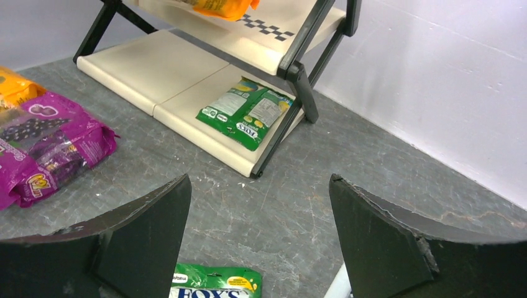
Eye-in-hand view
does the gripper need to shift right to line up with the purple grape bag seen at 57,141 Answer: no
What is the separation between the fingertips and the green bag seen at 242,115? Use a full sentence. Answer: From the end effector fingertips to the green bag seen at 242,115 it is 37.5 cm.
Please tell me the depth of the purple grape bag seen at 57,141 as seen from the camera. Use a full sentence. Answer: From the lens, the purple grape bag seen at 57,141 is about 37.3 cm away.
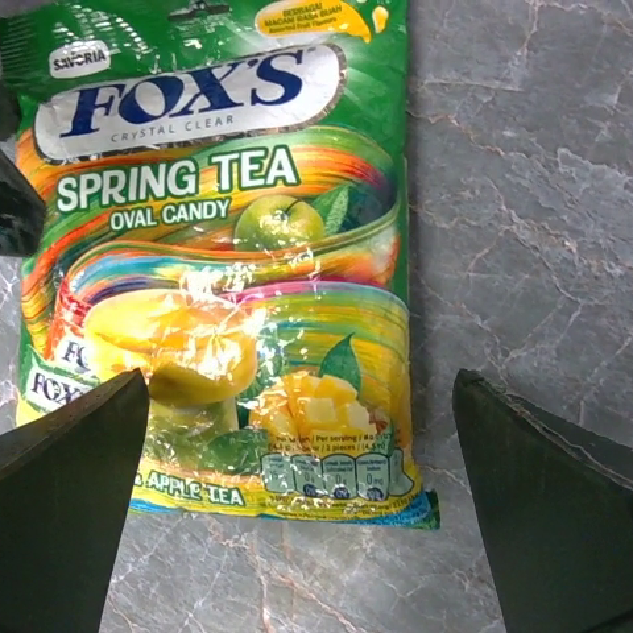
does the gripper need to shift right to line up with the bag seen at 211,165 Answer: no
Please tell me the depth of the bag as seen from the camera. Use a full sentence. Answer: From the lens, the bag is about 15.4 cm away.
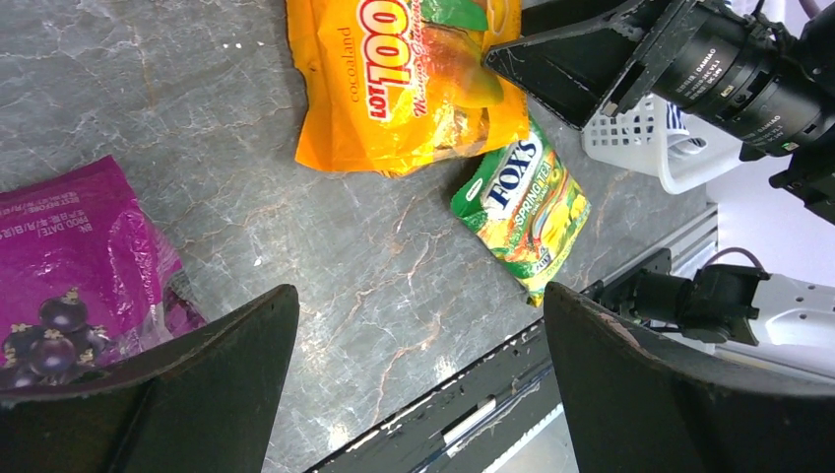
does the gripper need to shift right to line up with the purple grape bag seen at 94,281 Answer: no
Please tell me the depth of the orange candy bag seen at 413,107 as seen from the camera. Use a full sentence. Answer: From the lens, the orange candy bag seen at 413,107 is about 26.6 cm away.
